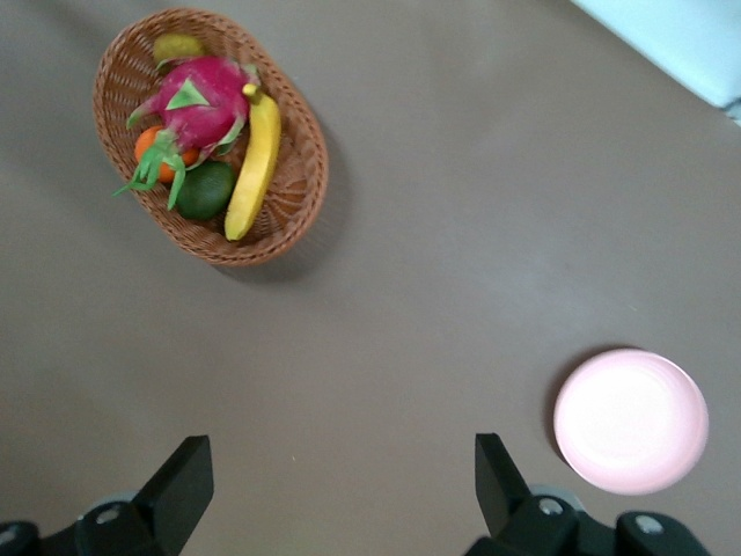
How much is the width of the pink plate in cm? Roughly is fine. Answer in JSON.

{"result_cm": 20}

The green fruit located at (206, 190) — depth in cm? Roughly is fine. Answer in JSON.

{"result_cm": 57}

